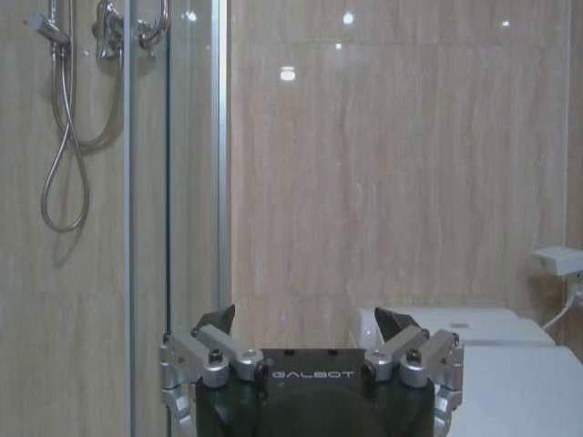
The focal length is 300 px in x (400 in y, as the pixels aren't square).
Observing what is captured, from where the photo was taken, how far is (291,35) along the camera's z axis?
900mm

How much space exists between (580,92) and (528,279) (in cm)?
47.3

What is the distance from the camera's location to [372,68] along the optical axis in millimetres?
912

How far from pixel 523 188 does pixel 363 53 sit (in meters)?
0.595

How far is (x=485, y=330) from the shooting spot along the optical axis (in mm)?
617

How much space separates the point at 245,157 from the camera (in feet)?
2.884

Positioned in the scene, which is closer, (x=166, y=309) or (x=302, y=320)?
(x=166, y=309)

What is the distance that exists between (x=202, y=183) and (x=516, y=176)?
0.953m

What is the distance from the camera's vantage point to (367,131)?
0.908 meters

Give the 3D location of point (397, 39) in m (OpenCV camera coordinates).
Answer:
(0.331, -0.434, 0.916)

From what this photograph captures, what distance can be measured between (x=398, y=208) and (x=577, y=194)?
1.852 feet

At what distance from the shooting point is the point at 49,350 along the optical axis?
34.31 inches

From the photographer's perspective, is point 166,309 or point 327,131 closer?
point 166,309

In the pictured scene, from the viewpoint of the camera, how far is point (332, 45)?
0.905m

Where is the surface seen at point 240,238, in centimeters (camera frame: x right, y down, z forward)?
(-15.0, 3.0, 86.6)

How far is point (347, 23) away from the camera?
907 millimetres

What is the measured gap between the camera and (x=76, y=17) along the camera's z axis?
2.937ft

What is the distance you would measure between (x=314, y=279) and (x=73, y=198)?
2.443 ft

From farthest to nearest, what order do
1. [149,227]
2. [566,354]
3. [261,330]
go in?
[261,330] → [566,354] → [149,227]

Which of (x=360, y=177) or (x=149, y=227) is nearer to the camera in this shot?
(x=149, y=227)

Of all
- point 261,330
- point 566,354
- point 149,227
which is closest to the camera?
point 149,227

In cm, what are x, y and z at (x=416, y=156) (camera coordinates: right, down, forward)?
(38.9, -16.0, 91.5)

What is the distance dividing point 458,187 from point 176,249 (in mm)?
833
